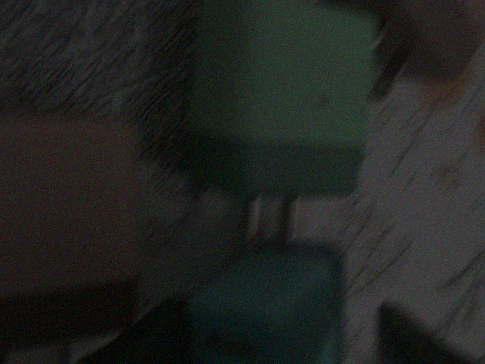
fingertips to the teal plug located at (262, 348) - 2.6 cm
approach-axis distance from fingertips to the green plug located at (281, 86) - 2.5 cm
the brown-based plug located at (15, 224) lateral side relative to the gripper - left
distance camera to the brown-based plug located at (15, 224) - 10.1 cm
